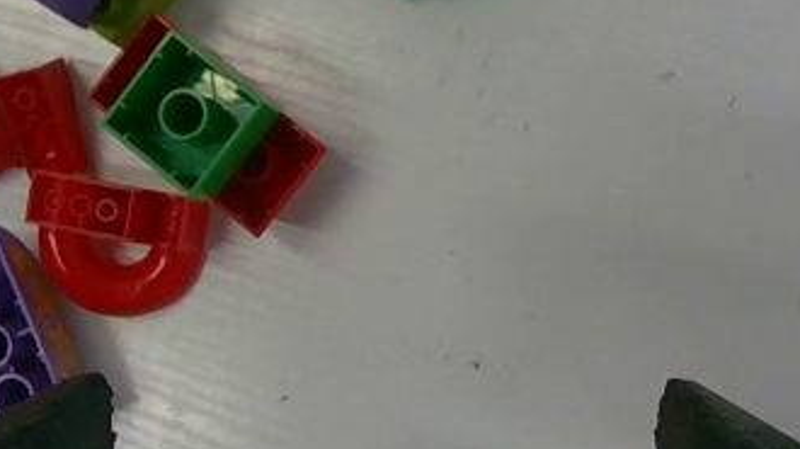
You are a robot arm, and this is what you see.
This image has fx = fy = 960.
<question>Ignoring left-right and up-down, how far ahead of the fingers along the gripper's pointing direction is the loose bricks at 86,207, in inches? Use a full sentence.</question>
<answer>The axial distance from the jaws to the loose bricks at 86,207 is 4.4in.</answer>
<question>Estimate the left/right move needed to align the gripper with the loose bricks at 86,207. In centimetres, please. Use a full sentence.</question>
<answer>For the fingers to line up with the loose bricks at 86,207, the hand should shift 9.1cm left.</answer>
